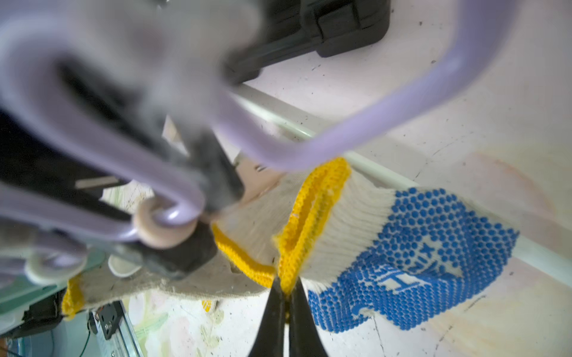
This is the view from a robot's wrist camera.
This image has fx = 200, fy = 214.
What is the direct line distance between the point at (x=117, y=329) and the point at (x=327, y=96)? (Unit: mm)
About 577 mm
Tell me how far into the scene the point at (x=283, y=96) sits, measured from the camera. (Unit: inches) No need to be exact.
About 10 in
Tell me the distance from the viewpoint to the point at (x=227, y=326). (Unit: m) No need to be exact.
About 0.26 m
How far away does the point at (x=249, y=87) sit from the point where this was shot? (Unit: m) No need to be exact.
About 0.29 m
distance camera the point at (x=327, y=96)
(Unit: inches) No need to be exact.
About 9 in
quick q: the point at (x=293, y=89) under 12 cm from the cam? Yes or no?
No
